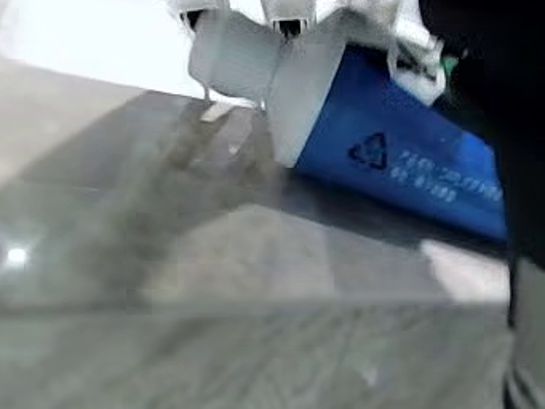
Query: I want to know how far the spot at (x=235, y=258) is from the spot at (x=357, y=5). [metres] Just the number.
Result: 0.087
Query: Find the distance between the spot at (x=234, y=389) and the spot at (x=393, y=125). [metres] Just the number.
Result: 0.058
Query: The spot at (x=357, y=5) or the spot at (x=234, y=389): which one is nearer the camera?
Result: spot at (x=234, y=389)
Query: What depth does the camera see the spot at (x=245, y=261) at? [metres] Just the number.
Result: 0.084
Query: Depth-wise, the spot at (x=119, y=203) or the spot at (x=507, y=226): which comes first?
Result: spot at (x=507, y=226)
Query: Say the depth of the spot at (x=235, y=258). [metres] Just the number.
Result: 0.084
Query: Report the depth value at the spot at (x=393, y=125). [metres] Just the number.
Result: 0.100
